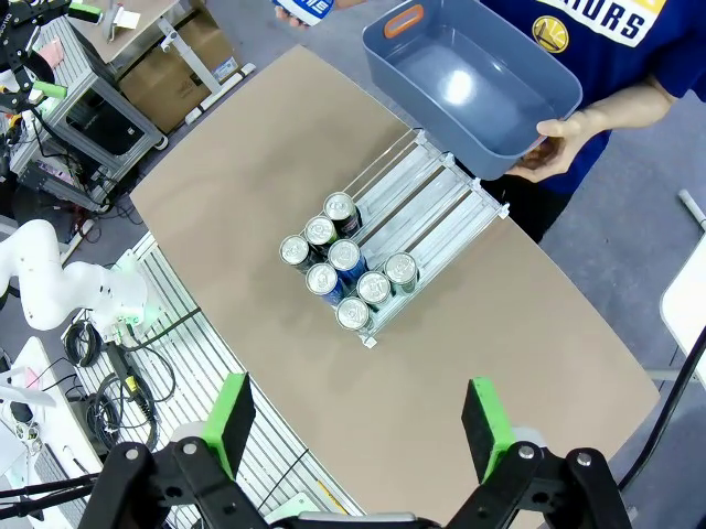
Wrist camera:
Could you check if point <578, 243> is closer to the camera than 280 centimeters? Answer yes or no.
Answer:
Yes.
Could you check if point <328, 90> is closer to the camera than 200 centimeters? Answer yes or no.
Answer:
Yes.
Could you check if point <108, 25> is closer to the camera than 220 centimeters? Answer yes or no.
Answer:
Yes.
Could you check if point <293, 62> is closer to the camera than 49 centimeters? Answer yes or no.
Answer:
No.
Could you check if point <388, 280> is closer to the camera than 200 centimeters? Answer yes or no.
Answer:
Yes.
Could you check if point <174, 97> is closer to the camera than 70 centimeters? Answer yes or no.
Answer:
No.
